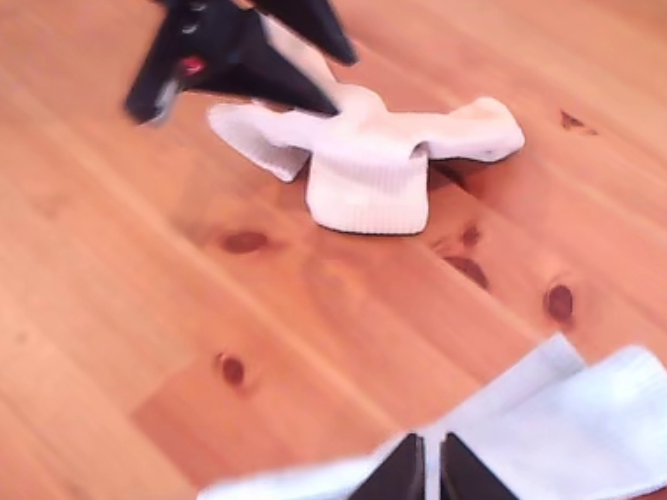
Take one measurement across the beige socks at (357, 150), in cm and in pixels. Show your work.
Actual size ≈ 8.4 cm
Edge pixels: (329, 229), (377, 95)
Apparent size = sqrt((377 - 329)^2 + (229 - 95)^2) = 142 px
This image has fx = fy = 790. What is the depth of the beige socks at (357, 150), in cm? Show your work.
Depth = focal length * actual size / apparent size = 790 * 8.4 / 142 = 46.7 cm
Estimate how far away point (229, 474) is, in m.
0.40
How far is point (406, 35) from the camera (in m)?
0.55
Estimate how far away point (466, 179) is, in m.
0.49
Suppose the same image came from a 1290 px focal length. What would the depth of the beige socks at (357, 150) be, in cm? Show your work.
Depth = focal length * actual size / apparent size = 1290 * 8.4 / 142 = 76.3 cm
